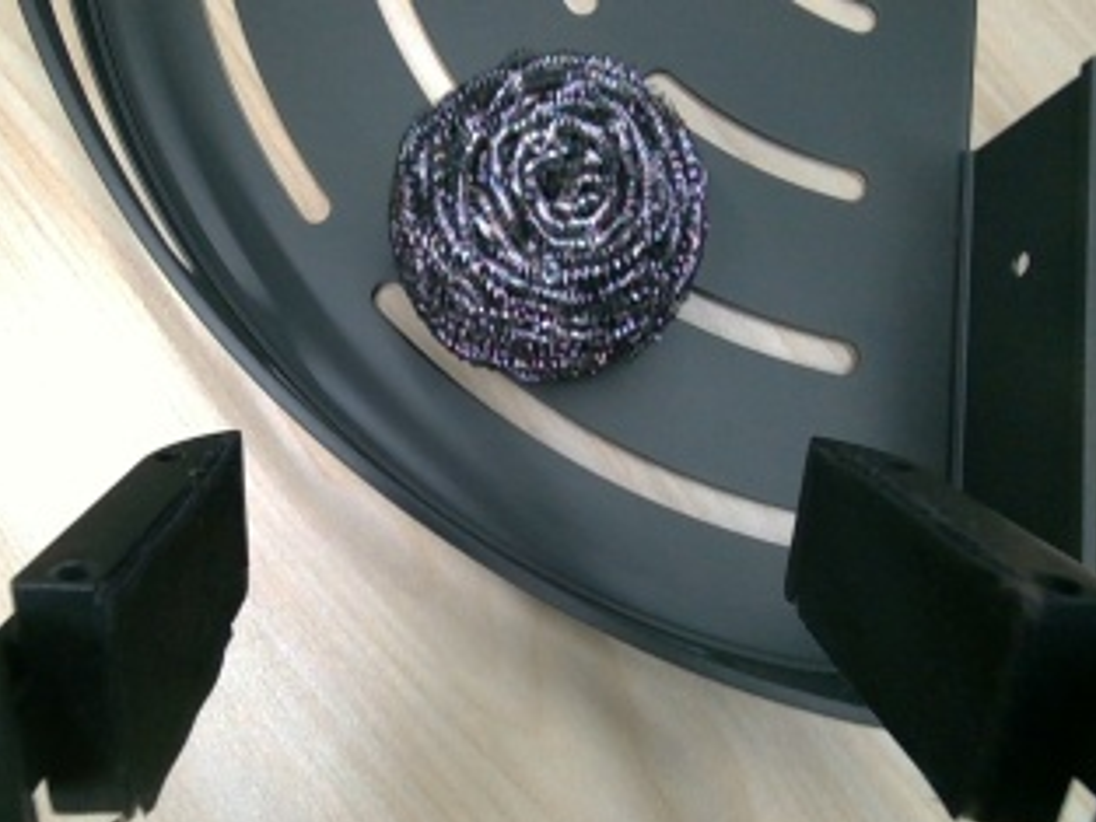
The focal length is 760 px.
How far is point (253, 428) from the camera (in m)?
0.18
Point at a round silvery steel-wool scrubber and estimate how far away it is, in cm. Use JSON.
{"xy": [551, 180], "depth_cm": 13.8}
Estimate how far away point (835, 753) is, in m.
0.17
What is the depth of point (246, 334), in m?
0.17
